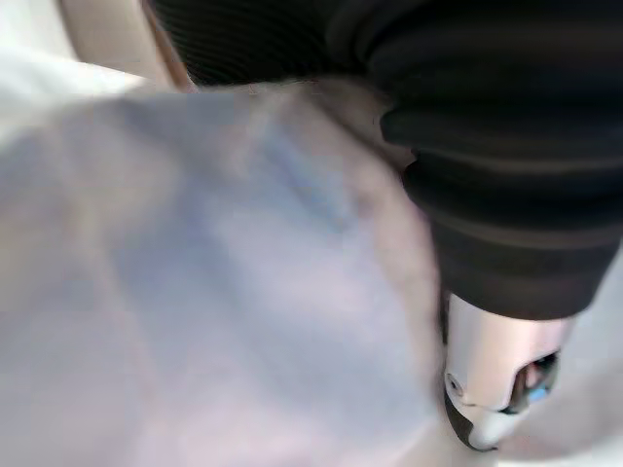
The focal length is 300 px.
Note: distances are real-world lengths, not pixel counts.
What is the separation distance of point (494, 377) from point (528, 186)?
0.203ft

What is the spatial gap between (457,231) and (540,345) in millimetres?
43

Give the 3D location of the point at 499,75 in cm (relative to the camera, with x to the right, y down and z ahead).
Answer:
(3.2, -3.2, 5.6)

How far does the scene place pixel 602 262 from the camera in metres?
0.072

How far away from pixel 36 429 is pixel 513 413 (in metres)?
0.143

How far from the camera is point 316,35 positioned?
102 millimetres

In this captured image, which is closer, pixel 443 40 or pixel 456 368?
pixel 443 40

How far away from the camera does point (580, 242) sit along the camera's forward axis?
0.213 feet

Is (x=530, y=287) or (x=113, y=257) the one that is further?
(x=113, y=257)

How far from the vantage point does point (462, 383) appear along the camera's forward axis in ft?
0.332

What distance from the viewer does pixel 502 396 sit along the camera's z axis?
98 mm

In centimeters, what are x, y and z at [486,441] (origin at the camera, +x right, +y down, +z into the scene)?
(5.6, 6.4, 10.5)

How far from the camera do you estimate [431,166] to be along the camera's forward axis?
3.10 inches

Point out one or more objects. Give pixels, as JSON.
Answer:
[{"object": "cloth", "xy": [213, 293]}]

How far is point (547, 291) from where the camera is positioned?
3.00 inches

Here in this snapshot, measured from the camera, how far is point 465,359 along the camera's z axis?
0.319ft

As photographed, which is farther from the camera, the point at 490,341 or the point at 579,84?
the point at 490,341
